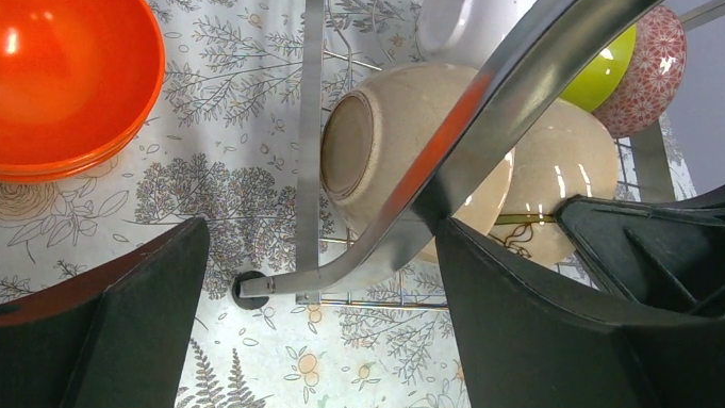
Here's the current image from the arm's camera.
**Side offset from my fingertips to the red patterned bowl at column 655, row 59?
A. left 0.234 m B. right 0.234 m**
B

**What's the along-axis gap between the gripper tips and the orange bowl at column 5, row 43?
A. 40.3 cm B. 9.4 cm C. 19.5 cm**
B

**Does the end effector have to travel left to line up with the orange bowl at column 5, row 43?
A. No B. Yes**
B

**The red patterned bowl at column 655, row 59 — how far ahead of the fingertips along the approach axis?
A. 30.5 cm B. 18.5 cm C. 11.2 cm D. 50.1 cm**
B

